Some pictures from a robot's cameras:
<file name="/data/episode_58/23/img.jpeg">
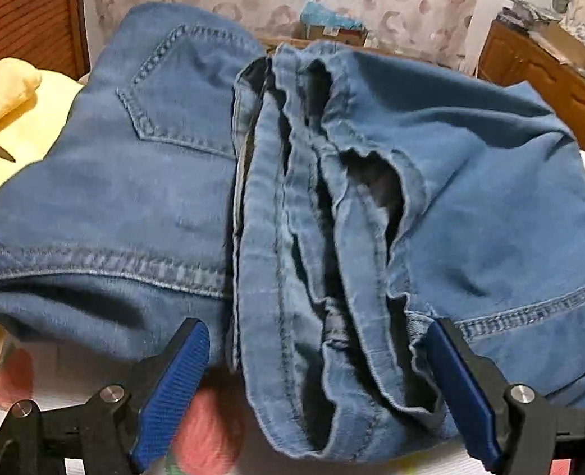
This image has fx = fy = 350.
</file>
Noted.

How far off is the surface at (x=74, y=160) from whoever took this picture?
13.5 centimeters
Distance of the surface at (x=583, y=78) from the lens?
100.6 centimeters
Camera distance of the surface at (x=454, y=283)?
13.1 centimeters
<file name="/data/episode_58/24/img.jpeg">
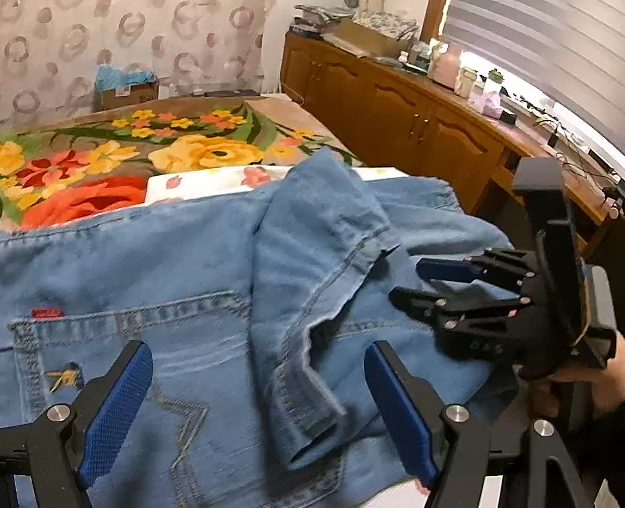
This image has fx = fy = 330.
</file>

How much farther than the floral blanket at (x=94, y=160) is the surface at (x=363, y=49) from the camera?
68.3 centimeters
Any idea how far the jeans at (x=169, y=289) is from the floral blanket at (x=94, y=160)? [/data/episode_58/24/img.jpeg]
78.5 centimeters
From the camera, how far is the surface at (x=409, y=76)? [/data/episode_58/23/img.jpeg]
17.9 centimeters
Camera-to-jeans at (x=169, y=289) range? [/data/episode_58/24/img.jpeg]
17.1 centimeters
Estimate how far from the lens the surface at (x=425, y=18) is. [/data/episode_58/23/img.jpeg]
149.7 centimeters
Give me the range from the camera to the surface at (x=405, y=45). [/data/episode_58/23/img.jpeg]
161.8 centimeters
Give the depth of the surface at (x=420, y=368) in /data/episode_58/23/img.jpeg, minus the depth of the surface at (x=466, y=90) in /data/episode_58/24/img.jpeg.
-114.5 centimeters
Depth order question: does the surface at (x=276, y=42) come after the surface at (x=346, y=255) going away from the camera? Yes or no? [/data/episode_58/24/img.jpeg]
yes
